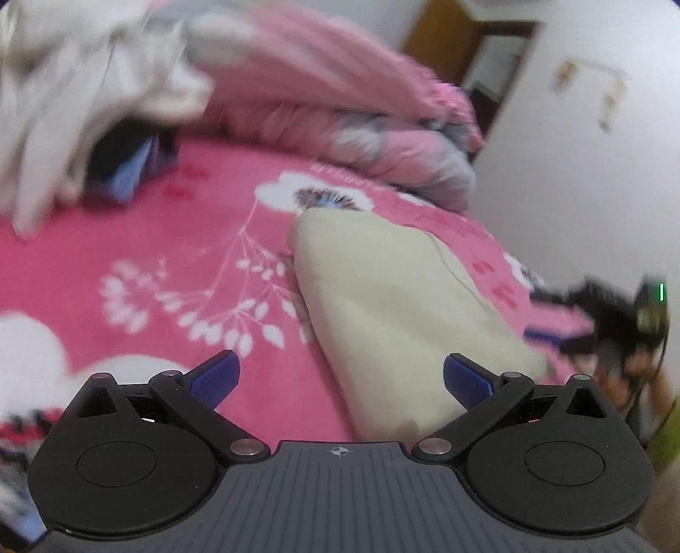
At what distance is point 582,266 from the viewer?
48.21 inches

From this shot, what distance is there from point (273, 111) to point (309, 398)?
1.981 feet

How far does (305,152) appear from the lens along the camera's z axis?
68.7 centimetres

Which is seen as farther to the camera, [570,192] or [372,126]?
[570,192]

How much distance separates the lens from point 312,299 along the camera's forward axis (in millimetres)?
245

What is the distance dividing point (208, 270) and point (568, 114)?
2.033 metres

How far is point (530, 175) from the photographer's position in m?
1.579

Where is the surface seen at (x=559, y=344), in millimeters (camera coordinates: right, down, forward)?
(275, 81, 324)

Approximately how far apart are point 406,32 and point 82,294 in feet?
9.487

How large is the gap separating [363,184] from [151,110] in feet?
1.722

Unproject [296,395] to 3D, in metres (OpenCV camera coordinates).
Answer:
(-0.028, 0.075, 0.194)

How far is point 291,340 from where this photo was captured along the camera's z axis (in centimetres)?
23.2

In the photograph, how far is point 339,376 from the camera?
0.203 m

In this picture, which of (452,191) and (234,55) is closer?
(234,55)

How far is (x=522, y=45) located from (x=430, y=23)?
779 millimetres

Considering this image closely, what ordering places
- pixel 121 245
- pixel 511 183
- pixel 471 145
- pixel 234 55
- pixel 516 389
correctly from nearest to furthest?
pixel 516 389, pixel 121 245, pixel 234 55, pixel 471 145, pixel 511 183

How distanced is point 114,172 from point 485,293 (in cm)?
55.4

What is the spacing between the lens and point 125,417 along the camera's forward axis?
6.0cm

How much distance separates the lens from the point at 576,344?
11.86 inches

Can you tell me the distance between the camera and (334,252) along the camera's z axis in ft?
0.872

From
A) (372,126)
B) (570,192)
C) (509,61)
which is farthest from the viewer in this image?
(509,61)

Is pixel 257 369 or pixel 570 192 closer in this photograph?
pixel 257 369

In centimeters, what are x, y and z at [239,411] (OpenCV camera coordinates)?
(-5.9, 7.6, 16.7)
